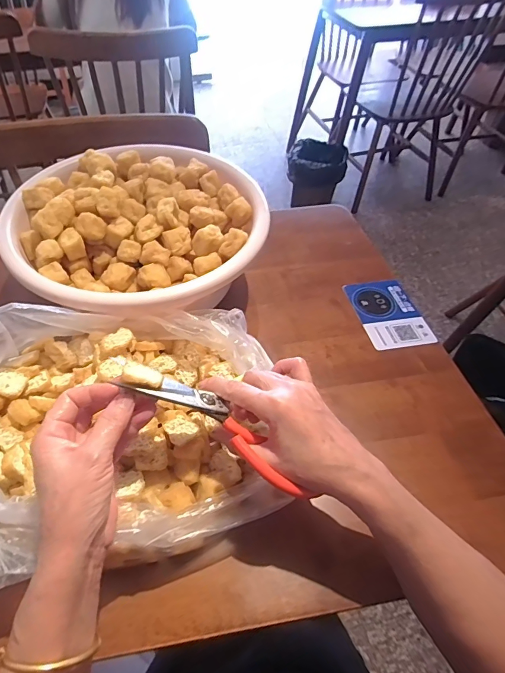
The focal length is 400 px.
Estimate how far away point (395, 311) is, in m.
0.562
